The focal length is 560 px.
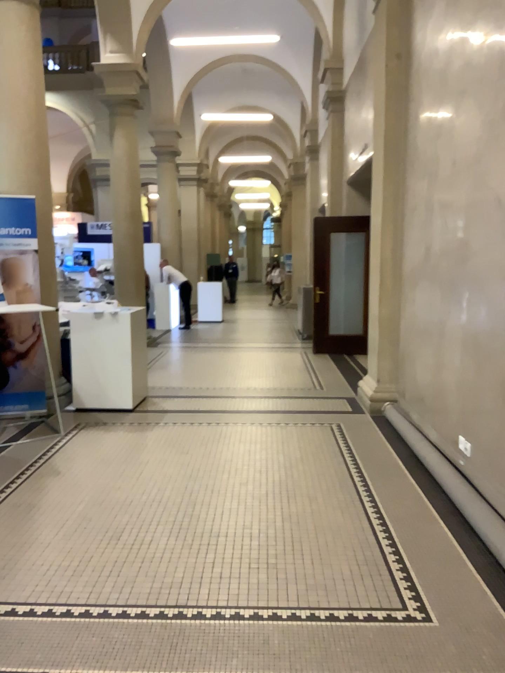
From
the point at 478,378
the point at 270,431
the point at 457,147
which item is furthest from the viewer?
the point at 270,431

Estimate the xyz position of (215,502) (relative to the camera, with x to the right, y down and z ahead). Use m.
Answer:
(-0.22, 1.05, 3.41)

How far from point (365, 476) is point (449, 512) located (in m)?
0.68

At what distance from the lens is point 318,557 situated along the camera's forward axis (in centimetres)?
280

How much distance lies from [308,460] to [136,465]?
4.06ft

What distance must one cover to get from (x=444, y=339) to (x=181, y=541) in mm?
2346

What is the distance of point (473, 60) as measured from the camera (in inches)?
138

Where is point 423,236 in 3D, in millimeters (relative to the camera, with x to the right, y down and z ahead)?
(1411, -759, 4625)

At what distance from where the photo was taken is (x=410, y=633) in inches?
87.9

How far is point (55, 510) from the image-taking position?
10.9ft

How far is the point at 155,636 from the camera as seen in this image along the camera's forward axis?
2.21 metres

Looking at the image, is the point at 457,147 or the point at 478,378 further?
the point at 457,147

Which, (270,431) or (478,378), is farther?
(270,431)

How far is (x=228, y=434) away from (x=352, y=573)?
2223 mm

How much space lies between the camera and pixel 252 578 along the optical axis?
2.61m

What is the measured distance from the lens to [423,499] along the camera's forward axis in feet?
11.4

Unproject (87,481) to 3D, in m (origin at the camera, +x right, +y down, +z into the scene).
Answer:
(-1.10, 1.01, 3.75)

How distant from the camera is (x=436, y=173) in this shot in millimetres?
4258

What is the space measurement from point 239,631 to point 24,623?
88 cm

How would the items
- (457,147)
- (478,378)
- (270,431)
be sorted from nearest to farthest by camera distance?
(478,378), (457,147), (270,431)

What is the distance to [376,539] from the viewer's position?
2.97 m

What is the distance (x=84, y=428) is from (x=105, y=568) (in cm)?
239
